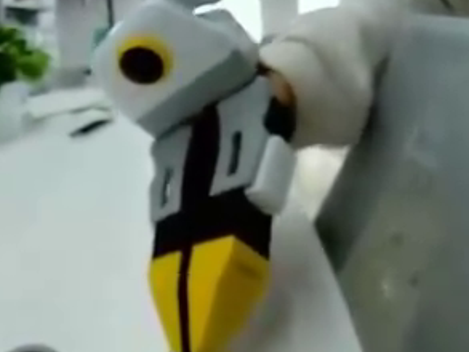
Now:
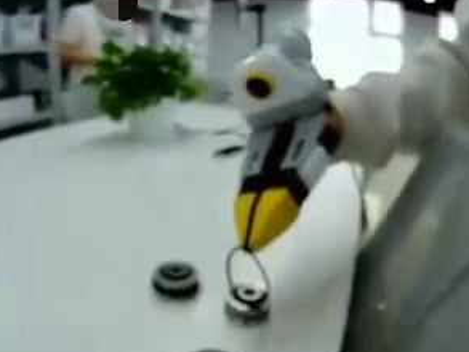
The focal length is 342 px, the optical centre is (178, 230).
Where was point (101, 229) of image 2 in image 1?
out of view
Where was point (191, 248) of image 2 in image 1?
[52, 297]
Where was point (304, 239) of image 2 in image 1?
hidden
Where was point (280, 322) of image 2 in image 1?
out of view
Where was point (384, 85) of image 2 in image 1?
moved
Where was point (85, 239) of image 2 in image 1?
out of view
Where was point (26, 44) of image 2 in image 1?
out of view
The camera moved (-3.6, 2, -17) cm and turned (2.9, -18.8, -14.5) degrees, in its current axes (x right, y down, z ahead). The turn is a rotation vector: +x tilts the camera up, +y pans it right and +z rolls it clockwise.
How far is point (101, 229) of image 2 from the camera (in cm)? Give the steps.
In image 1: out of view, so can't triangulate
Depth by eye ≈ 44.0 cm
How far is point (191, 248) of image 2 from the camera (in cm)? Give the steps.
In image 1: (52, 297)
Lens distortion: too large to triangulate
Depth by eye ≈ 39.4 cm
